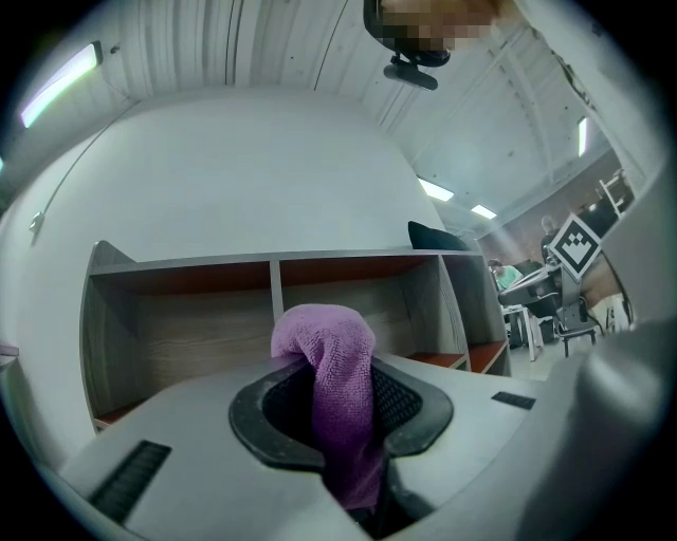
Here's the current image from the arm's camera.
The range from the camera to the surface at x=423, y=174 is 1.968 meters.
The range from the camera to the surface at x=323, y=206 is 0.414 meters.
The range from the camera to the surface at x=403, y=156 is 0.748 meters.
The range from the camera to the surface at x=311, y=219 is 0.387 meters.
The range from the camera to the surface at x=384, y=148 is 0.706 meters.
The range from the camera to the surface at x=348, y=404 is 0.070 meters.
